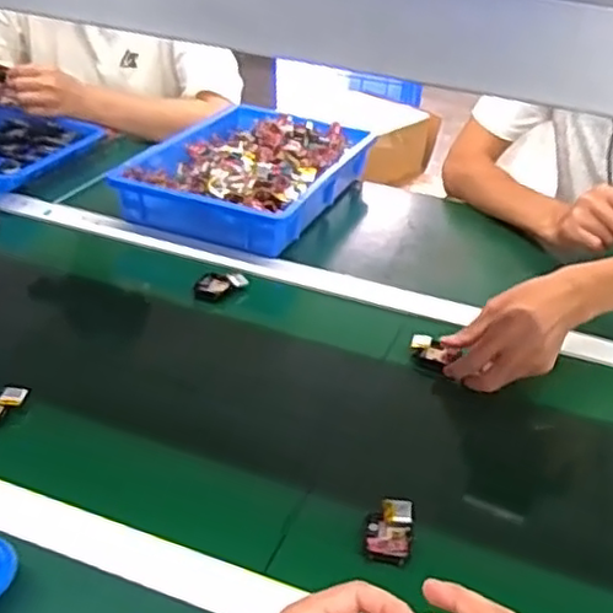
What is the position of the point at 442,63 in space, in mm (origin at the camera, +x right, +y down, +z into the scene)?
(56, -98, 322)

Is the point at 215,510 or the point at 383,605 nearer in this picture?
the point at 383,605

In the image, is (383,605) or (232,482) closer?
(383,605)

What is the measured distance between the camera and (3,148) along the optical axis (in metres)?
1.067

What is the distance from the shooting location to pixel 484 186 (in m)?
1.025

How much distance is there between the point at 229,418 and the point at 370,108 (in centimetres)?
140.8

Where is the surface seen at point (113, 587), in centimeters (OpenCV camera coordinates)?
(-13.2, 19.4, 50.6)

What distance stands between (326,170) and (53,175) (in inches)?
14.17

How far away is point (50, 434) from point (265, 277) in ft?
0.976

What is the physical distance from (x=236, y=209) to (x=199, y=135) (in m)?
0.265

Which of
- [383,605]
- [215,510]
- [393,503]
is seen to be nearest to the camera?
[383,605]

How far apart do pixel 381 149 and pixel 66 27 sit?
4.690 ft

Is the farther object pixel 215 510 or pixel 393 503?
pixel 215 510

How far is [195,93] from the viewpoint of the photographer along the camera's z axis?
1220 millimetres

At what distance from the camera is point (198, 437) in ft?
5.272

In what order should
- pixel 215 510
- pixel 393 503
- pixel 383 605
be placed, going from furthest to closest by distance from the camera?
1. pixel 215 510
2. pixel 393 503
3. pixel 383 605

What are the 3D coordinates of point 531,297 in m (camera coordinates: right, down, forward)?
(0.215, -0.005, 0.726)

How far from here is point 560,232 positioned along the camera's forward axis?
0.897 metres

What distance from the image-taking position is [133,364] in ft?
4.917

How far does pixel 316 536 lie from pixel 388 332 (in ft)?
0.964

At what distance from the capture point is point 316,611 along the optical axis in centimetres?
43.3

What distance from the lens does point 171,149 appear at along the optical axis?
3.504ft

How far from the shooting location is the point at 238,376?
5.347 feet
